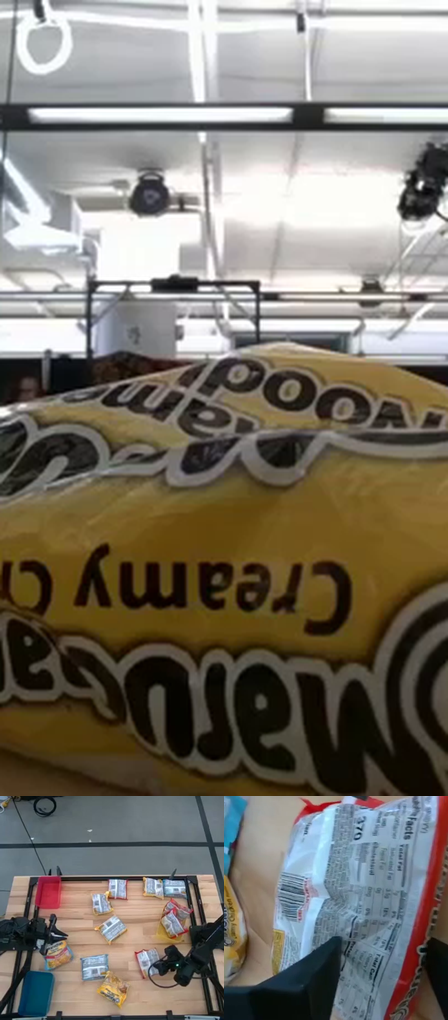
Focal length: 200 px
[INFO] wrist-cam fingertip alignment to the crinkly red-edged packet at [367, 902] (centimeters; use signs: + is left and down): (+1.0, -2.6)
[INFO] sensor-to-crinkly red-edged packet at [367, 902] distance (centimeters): 9.3
